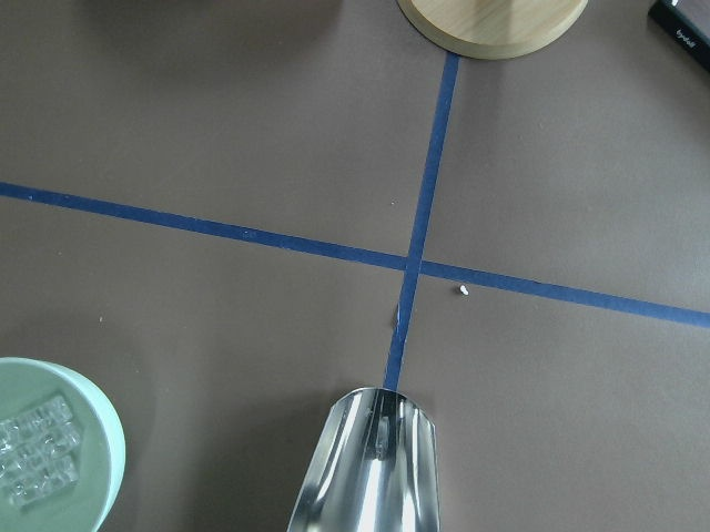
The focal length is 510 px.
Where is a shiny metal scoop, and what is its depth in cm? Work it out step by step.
Position in the image: (371, 477)
Edge pixels: (312, 459), (435, 459)
Span in pixels = 435 - 312 = 123 px
Actual span ≈ 8.3 cm
Depth = focal length · actual span / span in pixels = 510 · 8.3 / 123 = 34.4 cm
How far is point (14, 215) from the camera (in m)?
0.382
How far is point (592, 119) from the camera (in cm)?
37.0
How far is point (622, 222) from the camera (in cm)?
36.4
